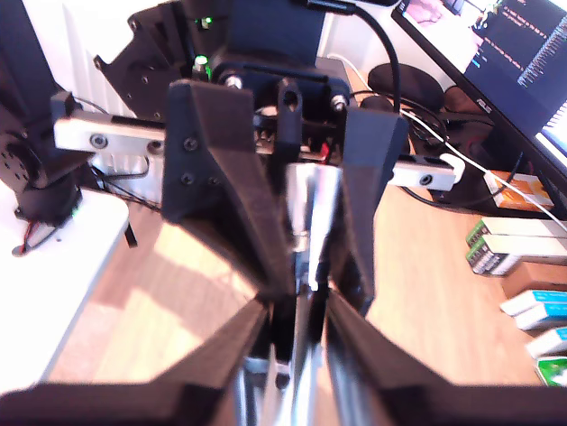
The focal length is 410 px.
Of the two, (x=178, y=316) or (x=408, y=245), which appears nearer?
(x=178, y=316)

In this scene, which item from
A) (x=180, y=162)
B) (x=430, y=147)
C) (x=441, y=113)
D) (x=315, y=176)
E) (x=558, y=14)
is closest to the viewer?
(x=315, y=176)

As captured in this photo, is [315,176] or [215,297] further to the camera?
[215,297]

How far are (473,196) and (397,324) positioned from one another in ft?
0.979

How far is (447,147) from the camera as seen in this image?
29.21 inches

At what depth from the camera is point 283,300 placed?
116 millimetres

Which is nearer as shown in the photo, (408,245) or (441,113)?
(408,245)

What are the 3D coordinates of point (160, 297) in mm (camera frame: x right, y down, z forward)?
(-137, 94, 461)

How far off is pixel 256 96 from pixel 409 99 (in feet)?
2.383

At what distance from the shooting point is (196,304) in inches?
18.24

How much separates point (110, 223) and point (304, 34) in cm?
40.0

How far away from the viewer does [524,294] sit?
1.703 feet

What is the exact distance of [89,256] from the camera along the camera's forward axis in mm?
473

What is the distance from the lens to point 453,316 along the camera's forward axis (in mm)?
524

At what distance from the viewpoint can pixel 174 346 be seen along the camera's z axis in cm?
42.7

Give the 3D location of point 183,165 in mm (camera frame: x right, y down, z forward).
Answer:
(-38, -18, 156)

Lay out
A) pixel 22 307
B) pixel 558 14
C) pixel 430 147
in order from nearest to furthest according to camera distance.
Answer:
pixel 22 307 → pixel 558 14 → pixel 430 147

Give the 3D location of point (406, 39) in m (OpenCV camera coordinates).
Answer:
(0.277, -0.390, 0.920)

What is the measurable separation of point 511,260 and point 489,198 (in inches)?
5.56

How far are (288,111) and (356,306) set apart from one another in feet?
0.274

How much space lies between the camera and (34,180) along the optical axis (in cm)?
41.2

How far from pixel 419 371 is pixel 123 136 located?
139 millimetres

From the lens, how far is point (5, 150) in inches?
15.44
